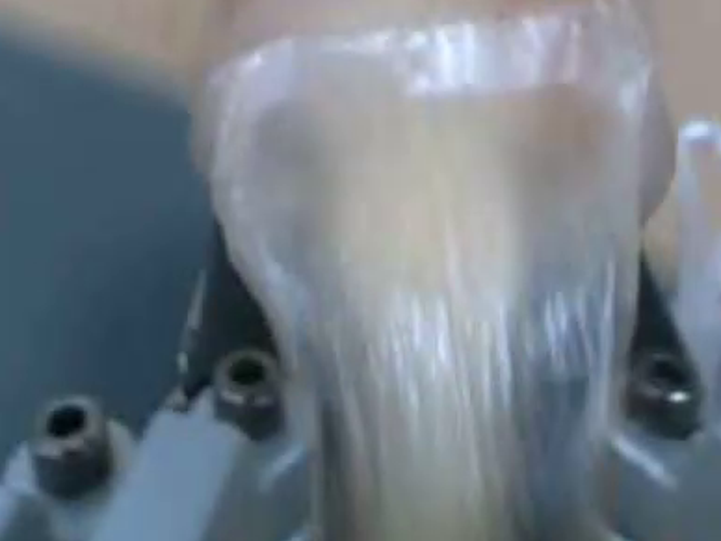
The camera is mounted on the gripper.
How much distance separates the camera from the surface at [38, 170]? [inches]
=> around 9.0in
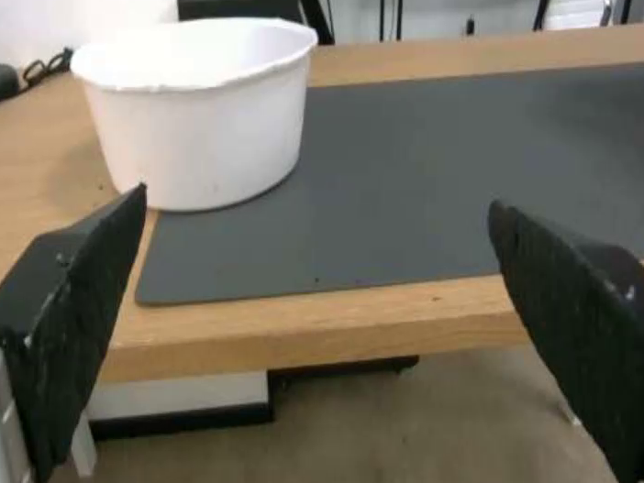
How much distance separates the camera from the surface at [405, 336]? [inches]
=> around 11.9in
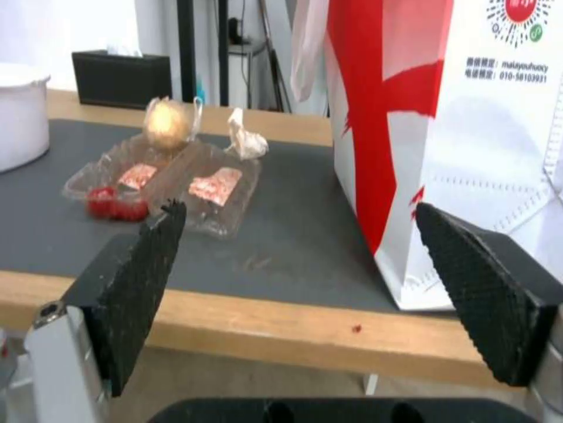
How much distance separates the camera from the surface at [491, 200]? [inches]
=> around 9.4in
